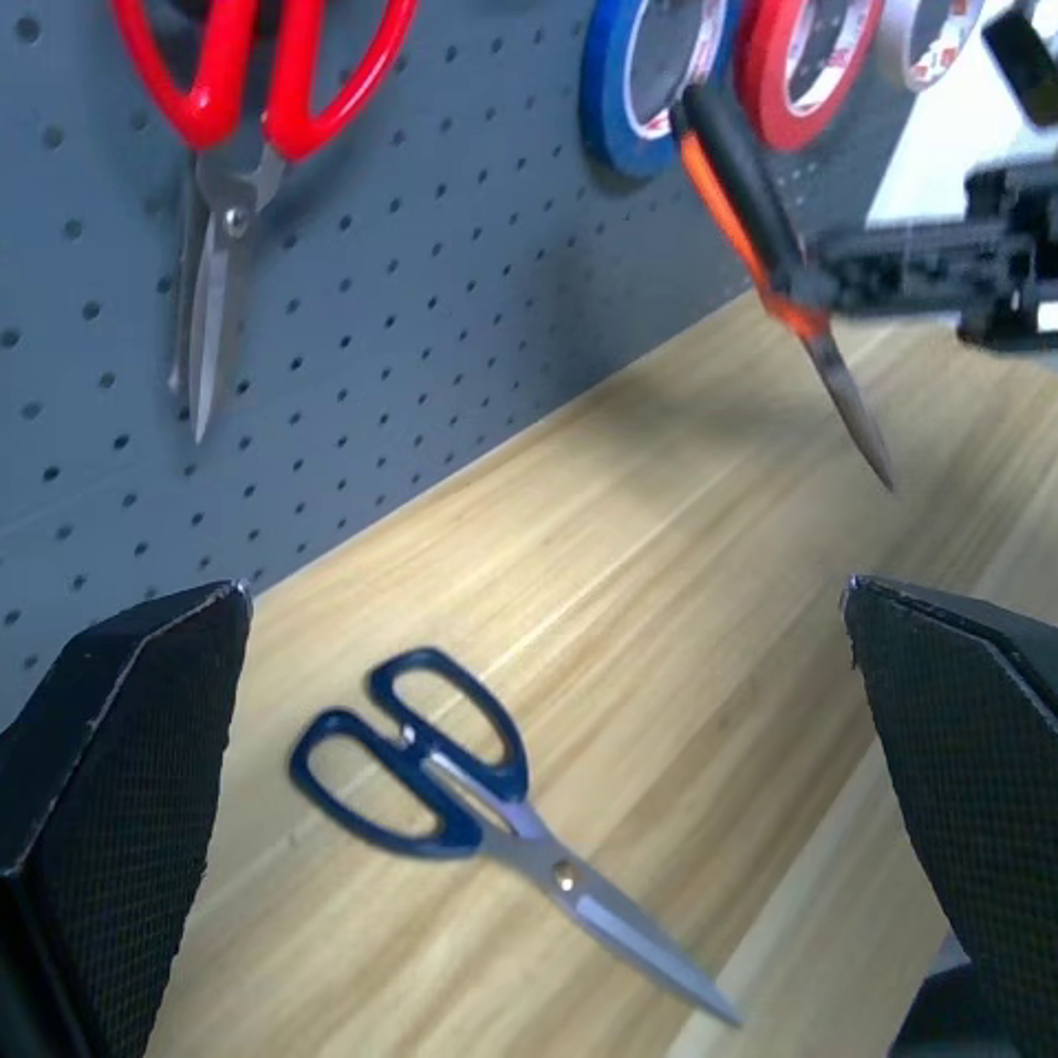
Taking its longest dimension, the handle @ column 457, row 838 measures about 7 cm.
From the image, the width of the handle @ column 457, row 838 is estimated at 3 cm.
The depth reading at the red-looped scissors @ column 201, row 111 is 20 cm.
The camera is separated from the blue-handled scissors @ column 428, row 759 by 32 cm.
